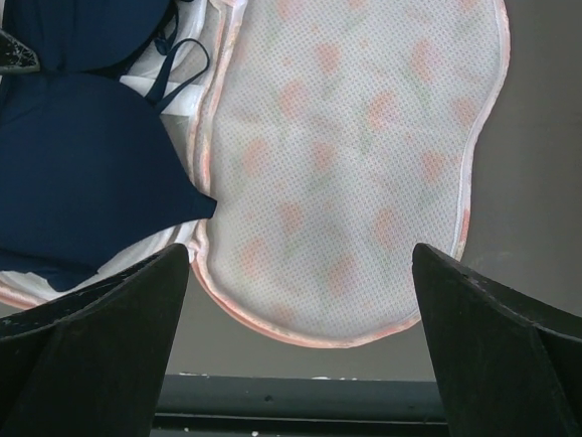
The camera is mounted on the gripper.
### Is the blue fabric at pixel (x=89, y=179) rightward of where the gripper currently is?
Nope.

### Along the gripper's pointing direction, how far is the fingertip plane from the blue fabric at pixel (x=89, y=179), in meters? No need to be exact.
Around 0.10 m.

